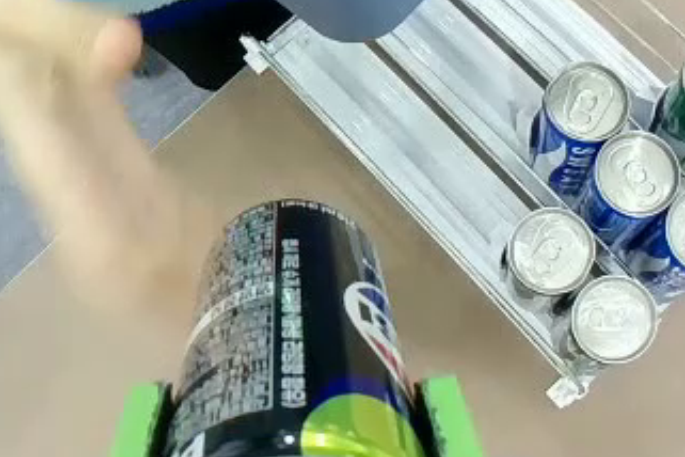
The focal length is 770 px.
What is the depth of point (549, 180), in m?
0.532
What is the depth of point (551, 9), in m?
0.595
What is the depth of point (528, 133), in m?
0.576
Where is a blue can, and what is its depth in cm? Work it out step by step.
Position in the image: (585, 103)
Edges: (542, 104), (601, 144)
Size in pixels = √((601 − 542)² + (144 − 104)²) = 71 px
True size ≈ 4.2 cm
Depth = focal length × true size / size in pixels = 770 × 4.2 / 71 = 45.5 cm
